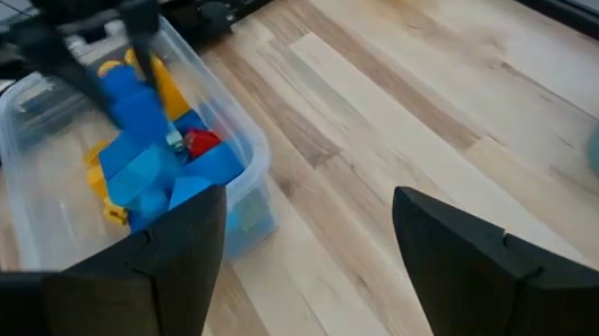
Euclidean distance to the yellow-orange block located at 177,106 from fingertips ... 362 millimeters
the smaller blue block located at 138,113 left/right of gripper ... Left
